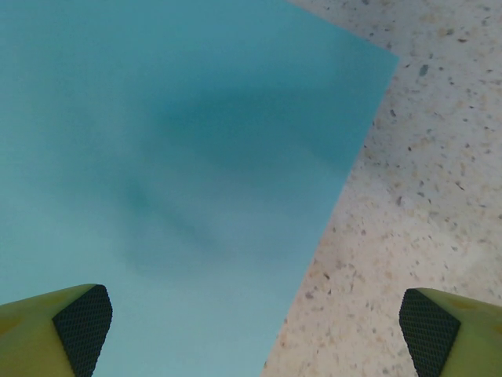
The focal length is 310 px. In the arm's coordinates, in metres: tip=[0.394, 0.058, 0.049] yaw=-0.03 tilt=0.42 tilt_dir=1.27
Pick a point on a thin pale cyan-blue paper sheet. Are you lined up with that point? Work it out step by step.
Thin pale cyan-blue paper sheet: at (182, 137)
Spot straight below the gripper: (244, 261)
Offset right in the picture ≈ -0.026 m
Offset up in the picture ≈ 0.052 m
Picture right, in the arm's axes = (cos(yaw), sin(yaw)) = (cos(-0.03), sin(-0.03)) = (1.000, -0.030)
Picture up, in the arm's axes = (-sin(yaw), cos(yaw)) = (0.030, 1.000)
Move = offset right × picture right + offset up × picture up = -0.026 × (1.000, -0.030) + 0.052 × (0.030, 1.000) = (-0.024, 0.053) m
New position = tip + move = (0.394, 0.058) + (-0.024, 0.053) = (0.370, 0.111) m
Distance to move = √((-0.024)² + 0.053²) = 0.058 m
Lined up (within 0.02 m)? 0.058 ≥ 0.02, so no
